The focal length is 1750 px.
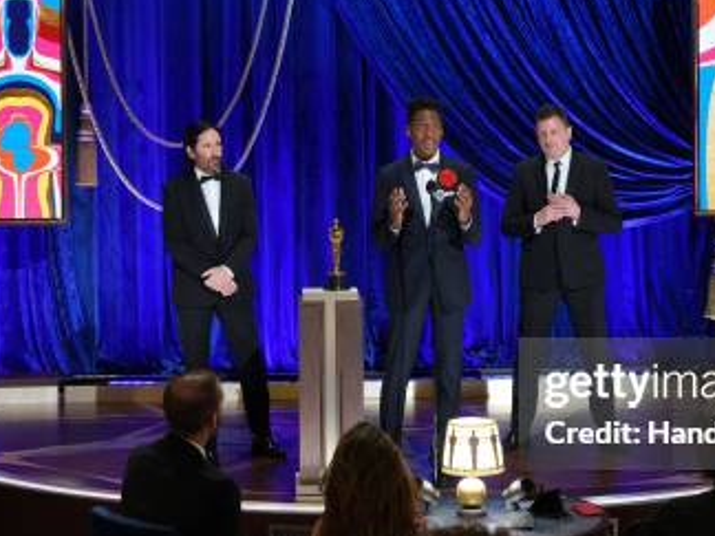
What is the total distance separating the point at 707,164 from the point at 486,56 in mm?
1296

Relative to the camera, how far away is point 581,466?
21.4 feet

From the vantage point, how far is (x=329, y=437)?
18.9ft

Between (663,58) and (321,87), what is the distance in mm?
1694

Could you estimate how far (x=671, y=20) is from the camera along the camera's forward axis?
8533 millimetres

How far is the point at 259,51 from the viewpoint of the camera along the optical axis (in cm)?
869

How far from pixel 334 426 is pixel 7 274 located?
132 inches

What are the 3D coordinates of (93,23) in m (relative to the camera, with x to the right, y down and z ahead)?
(-1.28, -1.19, 8.48)

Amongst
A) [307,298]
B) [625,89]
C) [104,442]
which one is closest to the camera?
[307,298]

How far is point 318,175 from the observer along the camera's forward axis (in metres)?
8.70

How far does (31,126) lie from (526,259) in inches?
103

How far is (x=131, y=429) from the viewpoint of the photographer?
24.9 ft

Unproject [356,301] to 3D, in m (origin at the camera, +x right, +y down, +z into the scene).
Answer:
(0.00, 0.11, 5.77)

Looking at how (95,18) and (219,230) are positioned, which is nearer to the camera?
(219,230)

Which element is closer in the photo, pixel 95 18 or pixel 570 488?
pixel 570 488

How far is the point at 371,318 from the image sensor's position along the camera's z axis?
28.4ft

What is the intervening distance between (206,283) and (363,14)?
249 centimetres

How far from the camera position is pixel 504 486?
5964 millimetres

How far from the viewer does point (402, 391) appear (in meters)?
6.25

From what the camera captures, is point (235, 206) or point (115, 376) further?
point (115, 376)

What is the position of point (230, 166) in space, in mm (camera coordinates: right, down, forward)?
(-626, -501, 8627)

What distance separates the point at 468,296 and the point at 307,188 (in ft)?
8.24

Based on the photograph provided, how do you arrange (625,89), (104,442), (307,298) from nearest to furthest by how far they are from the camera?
(307,298) → (104,442) → (625,89)
